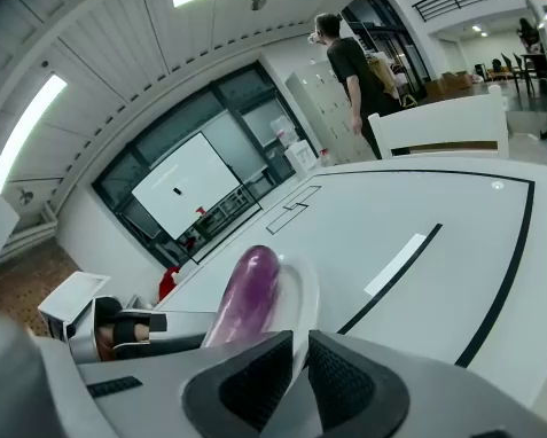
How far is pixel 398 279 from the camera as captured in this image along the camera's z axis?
11.1cm

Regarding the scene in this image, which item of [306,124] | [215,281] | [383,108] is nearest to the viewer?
[215,281]

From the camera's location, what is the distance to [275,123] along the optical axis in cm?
243.4

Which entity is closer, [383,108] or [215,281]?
[215,281]

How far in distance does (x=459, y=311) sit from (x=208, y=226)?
338.4cm

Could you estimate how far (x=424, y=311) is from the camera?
0.254 ft

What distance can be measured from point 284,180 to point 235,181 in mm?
1161

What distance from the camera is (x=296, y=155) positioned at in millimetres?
2516

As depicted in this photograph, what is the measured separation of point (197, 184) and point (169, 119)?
5.023 ft

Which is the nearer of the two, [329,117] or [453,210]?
[453,210]

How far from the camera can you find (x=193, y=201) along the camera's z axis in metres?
2.235

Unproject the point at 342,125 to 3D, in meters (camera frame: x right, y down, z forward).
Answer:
(1.065, -1.569, 2.597)

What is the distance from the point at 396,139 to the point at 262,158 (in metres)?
2.877

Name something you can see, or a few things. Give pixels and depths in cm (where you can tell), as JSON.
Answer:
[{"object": "person", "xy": [351, 64]}, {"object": "white chair", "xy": [437, 128], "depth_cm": 29.1}, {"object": "plate", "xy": [303, 282]}, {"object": "eggplant", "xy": [242, 291], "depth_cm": 15.2}]

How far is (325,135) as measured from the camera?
2723 millimetres

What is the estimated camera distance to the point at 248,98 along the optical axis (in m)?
2.927

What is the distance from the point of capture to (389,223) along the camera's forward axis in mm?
169

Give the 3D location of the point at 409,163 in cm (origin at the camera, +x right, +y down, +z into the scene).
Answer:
(22.9, -10.6, 24.4)
